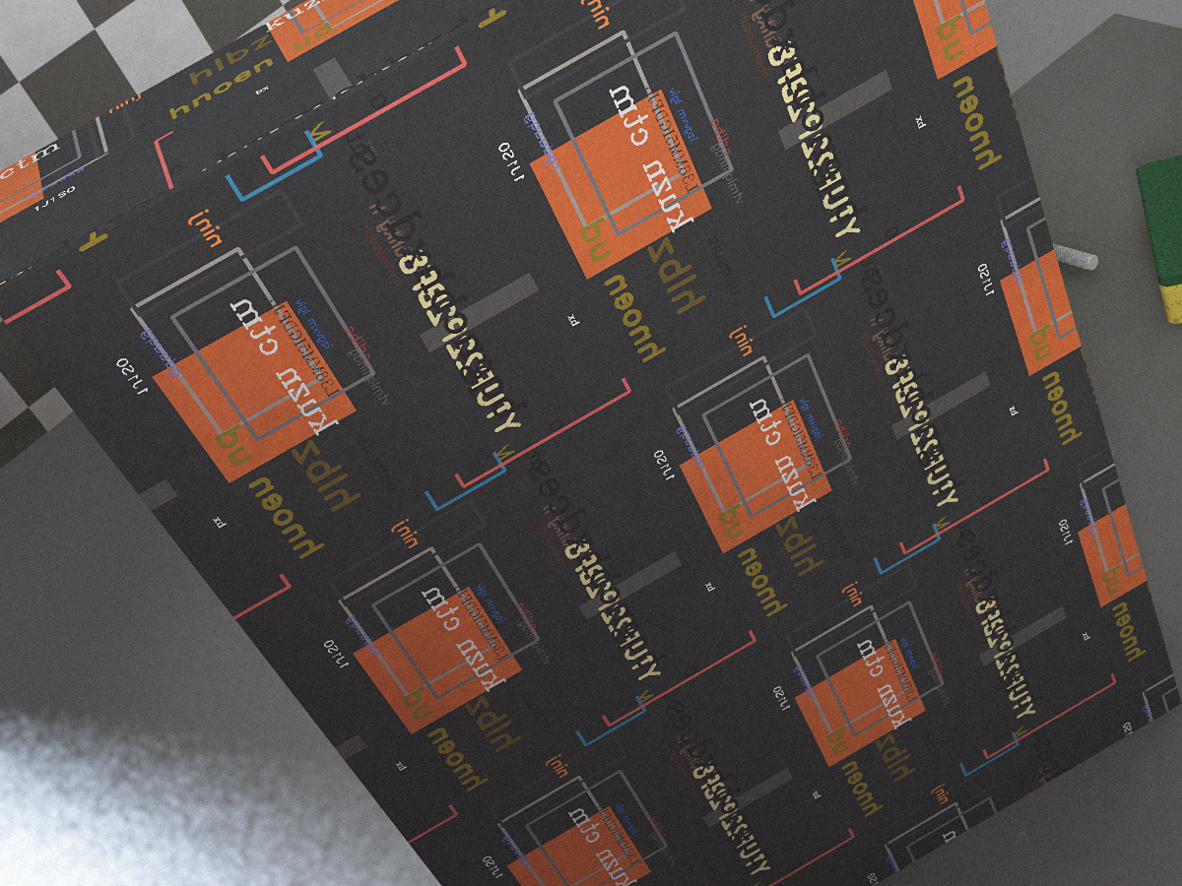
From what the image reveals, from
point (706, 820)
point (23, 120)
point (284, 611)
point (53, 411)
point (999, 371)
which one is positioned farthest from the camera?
point (53, 411)

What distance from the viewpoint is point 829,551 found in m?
0.412

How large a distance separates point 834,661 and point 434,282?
0.514ft

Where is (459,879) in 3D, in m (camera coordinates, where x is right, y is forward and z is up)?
(-0.033, 0.427, -0.109)

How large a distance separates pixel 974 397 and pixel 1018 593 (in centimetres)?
6.6

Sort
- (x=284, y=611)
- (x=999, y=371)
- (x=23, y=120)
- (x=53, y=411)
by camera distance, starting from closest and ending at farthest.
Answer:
(x=284, y=611) → (x=999, y=371) → (x=23, y=120) → (x=53, y=411)

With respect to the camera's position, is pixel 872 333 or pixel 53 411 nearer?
pixel 872 333

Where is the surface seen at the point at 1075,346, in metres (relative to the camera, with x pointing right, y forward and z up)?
(0.114, 0.405, 0.023)

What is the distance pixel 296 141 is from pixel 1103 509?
0.761 ft

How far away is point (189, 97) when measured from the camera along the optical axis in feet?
1.123

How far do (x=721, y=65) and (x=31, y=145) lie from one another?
2.034ft

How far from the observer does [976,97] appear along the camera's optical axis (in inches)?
14.18

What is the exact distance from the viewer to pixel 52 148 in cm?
35.2

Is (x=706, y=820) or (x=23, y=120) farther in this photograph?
(x=23, y=120)

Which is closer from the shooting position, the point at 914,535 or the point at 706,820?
the point at 914,535

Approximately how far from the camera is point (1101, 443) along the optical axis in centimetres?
42.4

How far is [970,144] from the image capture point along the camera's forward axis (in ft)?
1.200

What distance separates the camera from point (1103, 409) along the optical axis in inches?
23.05

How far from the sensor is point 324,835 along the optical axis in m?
0.586

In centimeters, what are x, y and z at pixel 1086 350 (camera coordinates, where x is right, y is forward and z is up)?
(17.7, 61.0, 3.3)

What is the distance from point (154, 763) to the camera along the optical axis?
64.8cm

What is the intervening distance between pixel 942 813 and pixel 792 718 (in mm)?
69

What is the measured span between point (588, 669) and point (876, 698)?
8.4cm
